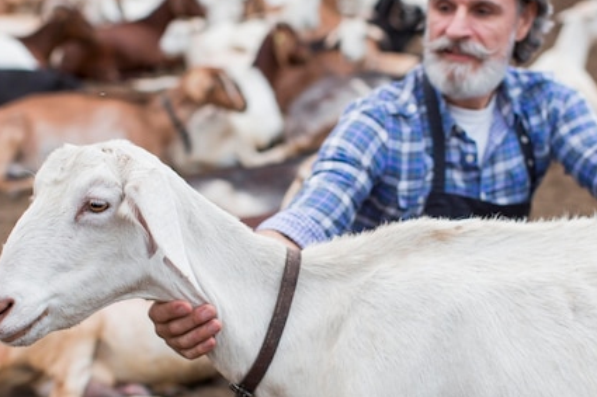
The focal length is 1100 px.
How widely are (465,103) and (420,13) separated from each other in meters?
7.12

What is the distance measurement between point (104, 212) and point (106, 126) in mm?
5200

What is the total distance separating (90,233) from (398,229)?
2.28 feet

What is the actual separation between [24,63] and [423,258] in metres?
7.12

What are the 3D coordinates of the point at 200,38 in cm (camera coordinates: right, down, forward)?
(-89, -145, 1005)

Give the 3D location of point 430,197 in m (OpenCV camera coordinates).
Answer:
(0.37, 0.00, 3.11)

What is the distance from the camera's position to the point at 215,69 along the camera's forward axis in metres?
7.29

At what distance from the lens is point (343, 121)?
3.11 meters

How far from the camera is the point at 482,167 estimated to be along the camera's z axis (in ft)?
10.3

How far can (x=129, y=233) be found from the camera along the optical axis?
231 centimetres

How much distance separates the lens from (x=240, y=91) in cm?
756

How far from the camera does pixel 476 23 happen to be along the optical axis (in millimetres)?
3089

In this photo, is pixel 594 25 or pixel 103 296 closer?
pixel 103 296

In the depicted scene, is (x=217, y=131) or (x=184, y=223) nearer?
(x=184, y=223)

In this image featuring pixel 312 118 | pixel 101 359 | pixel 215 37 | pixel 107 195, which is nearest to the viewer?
pixel 107 195

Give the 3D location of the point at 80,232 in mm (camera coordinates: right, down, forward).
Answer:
(-447, 69, 2290)

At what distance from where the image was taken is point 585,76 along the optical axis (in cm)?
818

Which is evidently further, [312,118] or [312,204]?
[312,118]

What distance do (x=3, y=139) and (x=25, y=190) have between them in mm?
480

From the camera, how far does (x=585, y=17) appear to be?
8.69 m

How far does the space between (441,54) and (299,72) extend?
5.76 meters

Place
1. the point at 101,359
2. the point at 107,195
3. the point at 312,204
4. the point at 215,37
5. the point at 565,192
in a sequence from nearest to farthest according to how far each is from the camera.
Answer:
the point at 107,195
the point at 312,204
the point at 101,359
the point at 565,192
the point at 215,37

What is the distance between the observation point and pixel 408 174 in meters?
3.10
